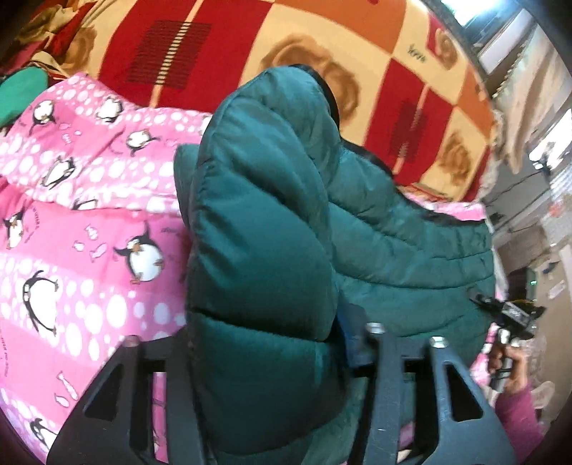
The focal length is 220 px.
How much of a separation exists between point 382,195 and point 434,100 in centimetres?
46.6

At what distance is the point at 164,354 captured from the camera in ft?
0.225

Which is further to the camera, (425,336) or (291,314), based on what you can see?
(425,336)

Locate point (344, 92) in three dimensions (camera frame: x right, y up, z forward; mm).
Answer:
(113, 264, 337)

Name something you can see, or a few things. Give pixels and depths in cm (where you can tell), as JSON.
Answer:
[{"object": "dark green quilted puffer jacket", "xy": [272, 214], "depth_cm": 8.8}, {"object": "pink penguin-print blanket", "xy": [82, 229]}, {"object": "green cloth", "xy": [21, 92]}]

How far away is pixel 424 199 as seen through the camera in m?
0.506

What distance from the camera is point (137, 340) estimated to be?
7.0 centimetres

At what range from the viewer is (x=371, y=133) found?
39.2 centimetres

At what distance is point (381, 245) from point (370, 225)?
18mm

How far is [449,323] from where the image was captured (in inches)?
6.72

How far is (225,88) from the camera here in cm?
29.1

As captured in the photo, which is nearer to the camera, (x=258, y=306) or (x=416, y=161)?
(x=258, y=306)

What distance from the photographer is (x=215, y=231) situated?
0.078m

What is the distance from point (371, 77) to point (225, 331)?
46.9 cm

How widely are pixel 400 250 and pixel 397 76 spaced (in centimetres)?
41.0

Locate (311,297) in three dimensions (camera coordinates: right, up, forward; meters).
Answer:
(0.011, -0.025, 0.084)

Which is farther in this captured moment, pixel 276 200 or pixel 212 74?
pixel 212 74

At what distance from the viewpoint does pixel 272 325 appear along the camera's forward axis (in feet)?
0.251
